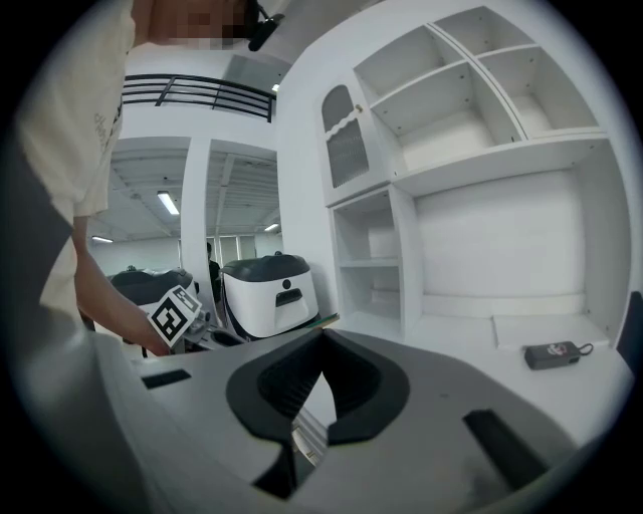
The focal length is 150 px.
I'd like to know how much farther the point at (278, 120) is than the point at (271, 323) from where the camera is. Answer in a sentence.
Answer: Depth-wise, the point at (278, 120) exceeds the point at (271, 323) by 0.88 metres.
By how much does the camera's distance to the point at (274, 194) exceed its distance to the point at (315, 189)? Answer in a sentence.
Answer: How much farther the point at (274, 194) is than the point at (315, 189) from the camera: 2.29 metres.
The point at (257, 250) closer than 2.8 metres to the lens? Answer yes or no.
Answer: no
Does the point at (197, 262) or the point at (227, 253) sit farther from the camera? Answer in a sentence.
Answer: Between the point at (227, 253) and the point at (197, 262), the one that lies farther from the camera is the point at (227, 253).
